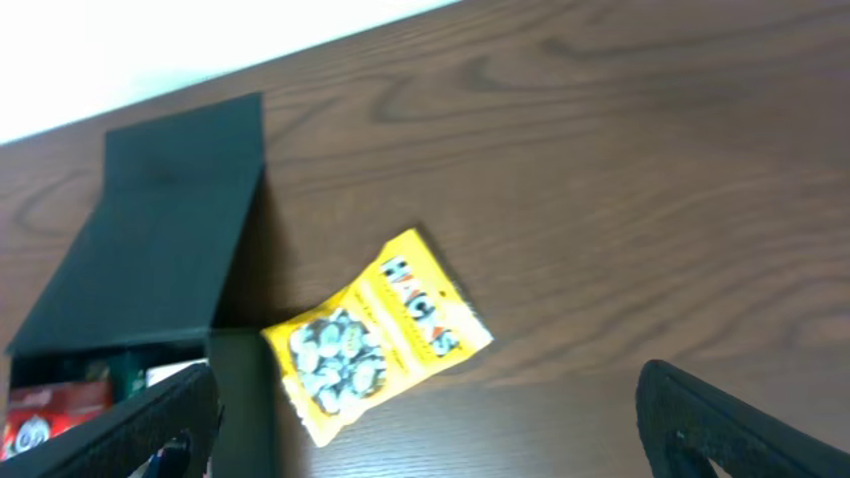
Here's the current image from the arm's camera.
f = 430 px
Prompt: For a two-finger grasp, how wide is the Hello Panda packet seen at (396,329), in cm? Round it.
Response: 10

